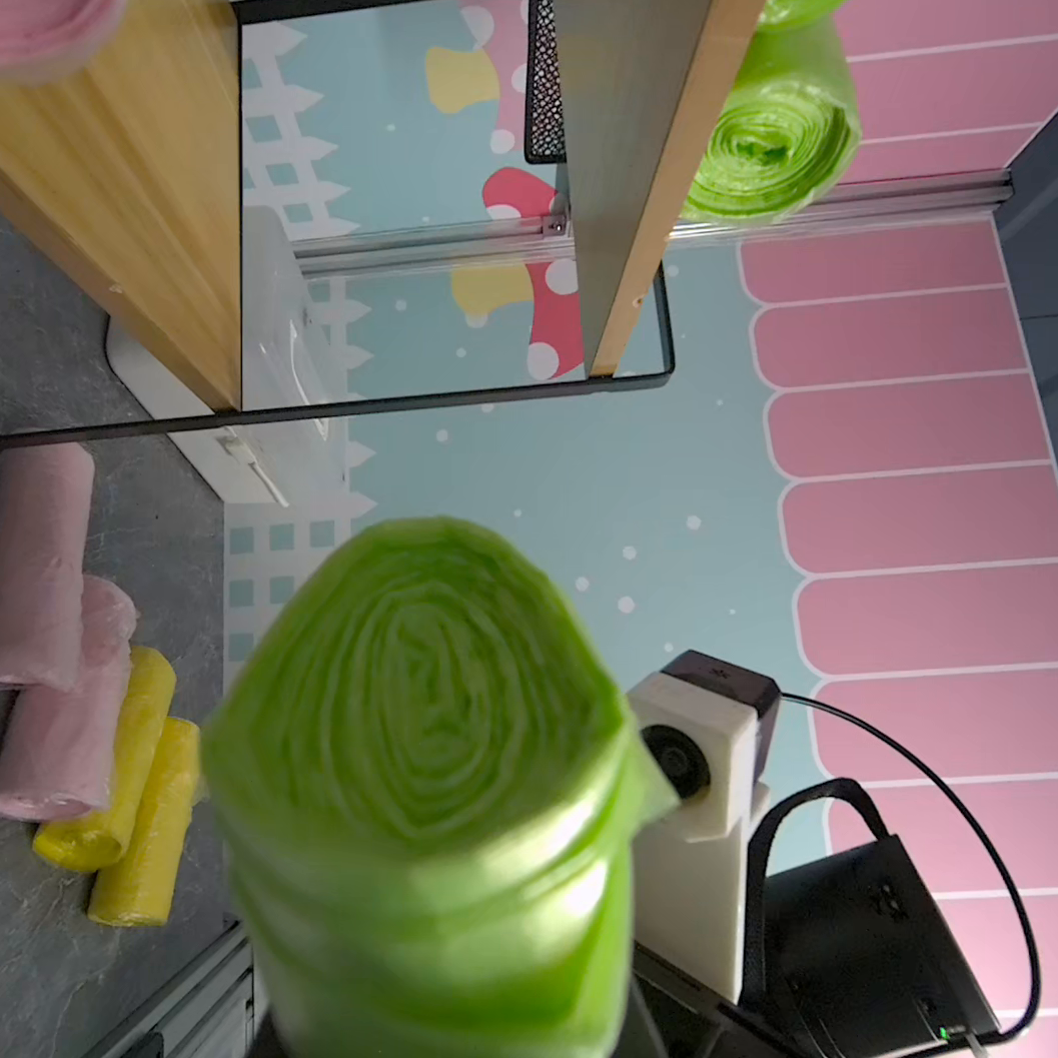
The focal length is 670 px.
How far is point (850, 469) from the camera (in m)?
0.751
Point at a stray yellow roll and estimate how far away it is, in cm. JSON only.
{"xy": [132, 892], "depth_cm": 43.3}
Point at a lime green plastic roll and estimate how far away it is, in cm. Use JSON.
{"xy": [787, 137], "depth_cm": 18.9}
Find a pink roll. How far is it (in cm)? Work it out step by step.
Pixel: (19, 638)
Opposite edges: (14, 687), (30, 447)
Apparent size = sqrt((30 - 14)**2 + (687 - 447)**2) = 241 px
True size ~ 12.8 cm
Distance from the camera = focal length * true size / apparent size = 670 * 12.8 / 241 = 35.6 cm
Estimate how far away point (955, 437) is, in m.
0.747
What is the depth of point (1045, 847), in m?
0.661
